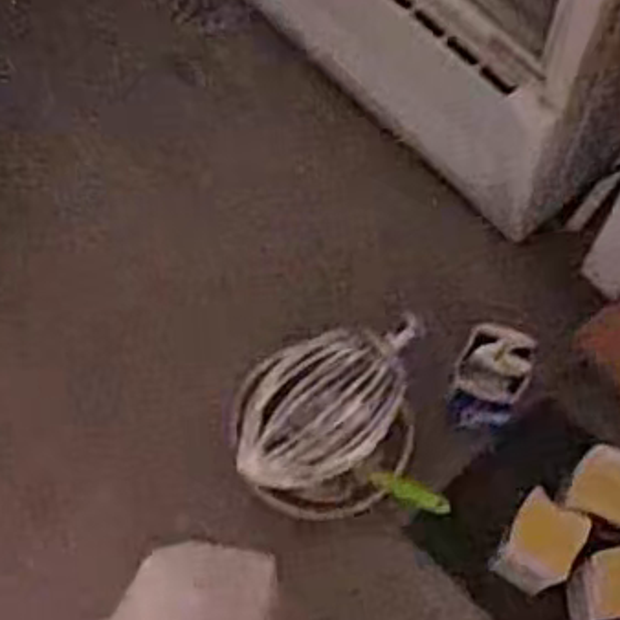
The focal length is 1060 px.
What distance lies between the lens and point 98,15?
67.72 inches

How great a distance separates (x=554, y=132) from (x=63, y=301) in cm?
80.4

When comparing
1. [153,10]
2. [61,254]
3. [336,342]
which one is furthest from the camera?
[153,10]

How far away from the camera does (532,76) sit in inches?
43.76

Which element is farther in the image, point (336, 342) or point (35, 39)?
point (35, 39)

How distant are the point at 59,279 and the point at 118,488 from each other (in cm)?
32.3

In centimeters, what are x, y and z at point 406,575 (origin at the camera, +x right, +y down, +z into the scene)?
(11.3, 31.2, 122.8)

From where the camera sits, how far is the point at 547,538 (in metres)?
1.15

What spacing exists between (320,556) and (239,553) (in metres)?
0.10

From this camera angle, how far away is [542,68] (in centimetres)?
109.2

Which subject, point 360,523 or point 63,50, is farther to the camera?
point 63,50

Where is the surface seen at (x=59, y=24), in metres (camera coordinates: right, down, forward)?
(-0.391, -0.445, 1.698)

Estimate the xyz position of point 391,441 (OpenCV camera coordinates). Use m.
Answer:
(0.097, 0.155, 1.244)

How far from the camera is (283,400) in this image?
1.25 metres

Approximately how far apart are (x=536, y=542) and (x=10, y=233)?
86.6 cm

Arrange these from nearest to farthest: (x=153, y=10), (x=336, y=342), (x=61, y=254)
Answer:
(x=336, y=342), (x=61, y=254), (x=153, y=10)

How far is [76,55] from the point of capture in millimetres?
1732

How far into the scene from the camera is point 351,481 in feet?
4.07

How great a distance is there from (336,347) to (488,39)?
1.249 feet

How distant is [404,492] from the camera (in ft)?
4.04

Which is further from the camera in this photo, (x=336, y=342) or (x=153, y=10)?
(x=153, y=10)

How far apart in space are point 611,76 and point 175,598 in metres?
0.76

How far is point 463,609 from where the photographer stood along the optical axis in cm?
123.1
